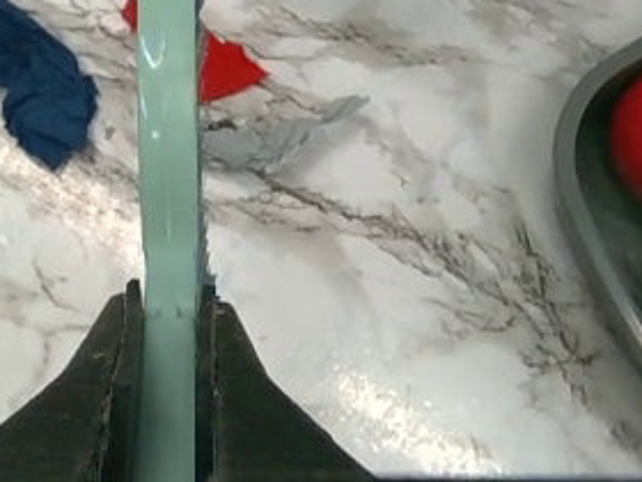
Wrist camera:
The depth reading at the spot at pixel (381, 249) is 46cm.
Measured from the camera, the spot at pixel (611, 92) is 44cm away.
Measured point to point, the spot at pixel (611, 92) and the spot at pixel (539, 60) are 6cm apart.
